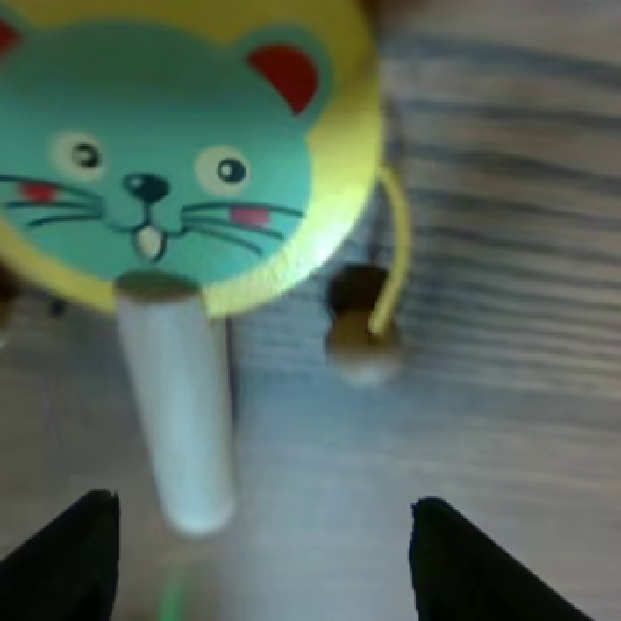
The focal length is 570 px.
- does the white stick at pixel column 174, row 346 fall within 60 mm of gripper tips
A: Yes
B: No
- A: Yes
